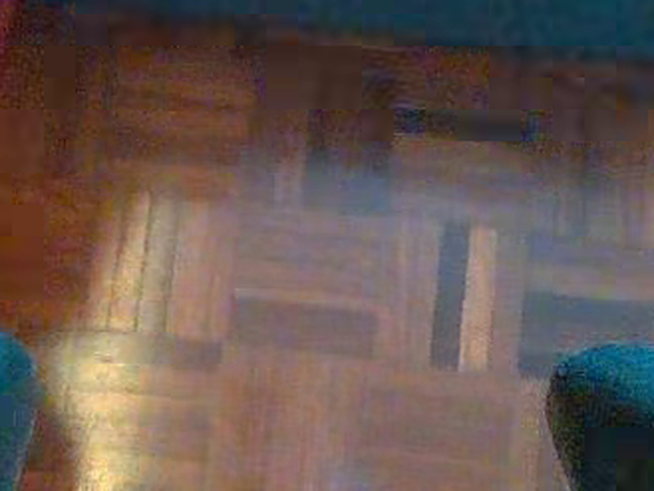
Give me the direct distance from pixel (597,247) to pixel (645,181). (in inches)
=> approximately 2.9 in
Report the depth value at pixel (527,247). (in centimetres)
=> approximately 72.4 cm
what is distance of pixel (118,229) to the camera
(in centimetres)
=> approximately 69.4 cm
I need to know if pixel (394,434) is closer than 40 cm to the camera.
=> no
